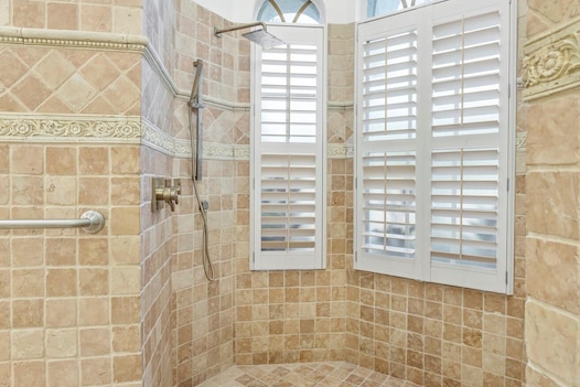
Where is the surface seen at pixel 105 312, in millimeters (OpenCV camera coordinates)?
(-611, 394, 1198)

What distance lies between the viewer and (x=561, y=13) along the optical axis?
1.46 ft

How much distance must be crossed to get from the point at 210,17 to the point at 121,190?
1276 millimetres

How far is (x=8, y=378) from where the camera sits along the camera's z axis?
1.16 metres

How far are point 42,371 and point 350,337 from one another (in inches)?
64.0

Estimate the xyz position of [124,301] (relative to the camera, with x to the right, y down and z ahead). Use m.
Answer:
(-0.55, 0.36, 1.21)

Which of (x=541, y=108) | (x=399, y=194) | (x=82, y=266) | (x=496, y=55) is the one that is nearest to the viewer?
(x=541, y=108)

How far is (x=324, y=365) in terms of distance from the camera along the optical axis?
2.21 m

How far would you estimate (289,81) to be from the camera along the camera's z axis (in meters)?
2.15

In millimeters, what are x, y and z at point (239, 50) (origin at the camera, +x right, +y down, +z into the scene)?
(-302, -867, 2147)

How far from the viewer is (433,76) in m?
1.88

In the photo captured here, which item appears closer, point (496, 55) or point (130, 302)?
point (130, 302)

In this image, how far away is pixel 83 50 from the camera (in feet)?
3.81

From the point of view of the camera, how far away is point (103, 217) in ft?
3.87

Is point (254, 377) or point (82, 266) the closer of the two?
point (82, 266)

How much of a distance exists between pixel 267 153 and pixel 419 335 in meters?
1.36

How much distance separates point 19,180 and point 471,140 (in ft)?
6.23

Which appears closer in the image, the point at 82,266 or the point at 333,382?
the point at 82,266

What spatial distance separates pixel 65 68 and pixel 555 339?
4.61 ft

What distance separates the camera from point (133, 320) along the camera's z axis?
122cm

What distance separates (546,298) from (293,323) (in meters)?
1.90

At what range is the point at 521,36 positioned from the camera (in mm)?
1656

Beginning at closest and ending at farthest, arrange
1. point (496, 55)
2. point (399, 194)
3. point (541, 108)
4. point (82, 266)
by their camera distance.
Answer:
point (541, 108), point (82, 266), point (496, 55), point (399, 194)
